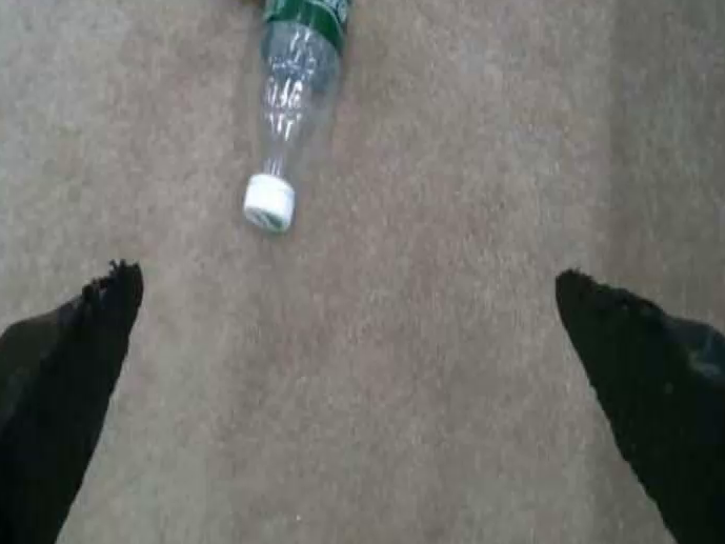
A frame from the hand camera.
depth reading for the surface at x=322, y=199	36.6 centimetres
closest between the surface at x=721, y=165 and the surface at x=515, y=535	The surface at x=515, y=535
the surface at x=673, y=104/the surface at x=12, y=45 farther from lens	The surface at x=673, y=104
more remote of the surface at x=408, y=42 and the surface at x=8, y=84	The surface at x=408, y=42
3D distance between the surface at x=322, y=199 and the surface at x=12, y=45	24.3 centimetres
